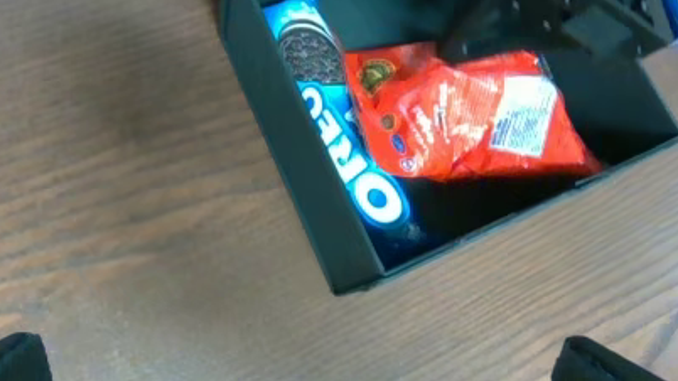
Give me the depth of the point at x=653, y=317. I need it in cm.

36.7 centimeters.

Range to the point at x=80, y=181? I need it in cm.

30.3 centimeters.

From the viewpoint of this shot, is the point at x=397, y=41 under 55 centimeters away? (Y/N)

Y.

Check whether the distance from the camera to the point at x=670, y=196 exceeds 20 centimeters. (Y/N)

Y.

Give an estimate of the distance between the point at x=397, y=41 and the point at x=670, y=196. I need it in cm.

21.7 centimeters.

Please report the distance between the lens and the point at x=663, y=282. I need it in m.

0.376 meters.

